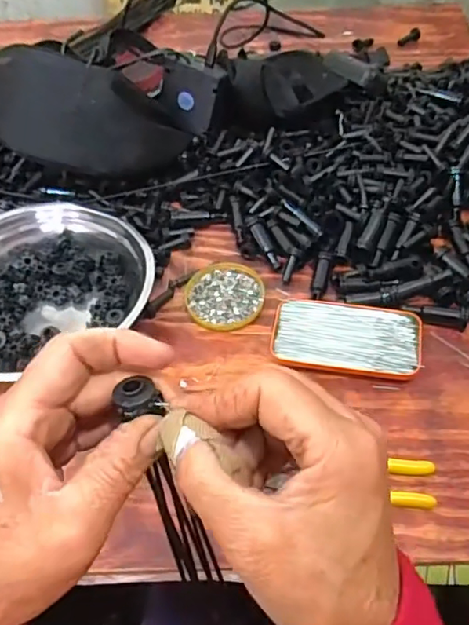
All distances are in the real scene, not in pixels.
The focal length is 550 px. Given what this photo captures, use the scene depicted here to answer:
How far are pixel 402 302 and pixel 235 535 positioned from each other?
1.362ft

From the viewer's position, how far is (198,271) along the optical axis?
61.4cm

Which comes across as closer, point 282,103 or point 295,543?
point 295,543

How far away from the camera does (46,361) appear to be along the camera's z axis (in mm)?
230

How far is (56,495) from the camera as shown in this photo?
0.219 metres

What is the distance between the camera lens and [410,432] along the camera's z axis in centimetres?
49.7

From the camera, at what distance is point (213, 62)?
0.682 metres

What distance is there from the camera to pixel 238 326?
57.4 cm

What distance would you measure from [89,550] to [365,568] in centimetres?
10.5

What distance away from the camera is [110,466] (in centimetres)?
23.0

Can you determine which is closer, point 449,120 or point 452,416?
point 452,416

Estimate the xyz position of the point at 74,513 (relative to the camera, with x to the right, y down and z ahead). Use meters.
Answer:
(-0.062, 0.078, 0.213)

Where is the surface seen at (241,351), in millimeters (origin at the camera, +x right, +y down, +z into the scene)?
(8, 40, 561)

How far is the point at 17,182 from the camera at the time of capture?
0.701m

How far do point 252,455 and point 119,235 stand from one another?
0.396 m

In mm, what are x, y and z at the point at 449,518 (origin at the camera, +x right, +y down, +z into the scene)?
(179, 172, 442)

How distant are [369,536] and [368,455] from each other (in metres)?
0.029

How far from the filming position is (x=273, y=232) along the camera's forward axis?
0.630 meters

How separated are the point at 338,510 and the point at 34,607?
122mm

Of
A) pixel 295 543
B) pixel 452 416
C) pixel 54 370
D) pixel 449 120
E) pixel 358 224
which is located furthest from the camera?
pixel 449 120

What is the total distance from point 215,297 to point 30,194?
286mm

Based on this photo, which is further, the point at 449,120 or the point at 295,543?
the point at 449,120

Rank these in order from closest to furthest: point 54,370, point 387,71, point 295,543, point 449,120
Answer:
point 295,543 < point 54,370 < point 449,120 < point 387,71
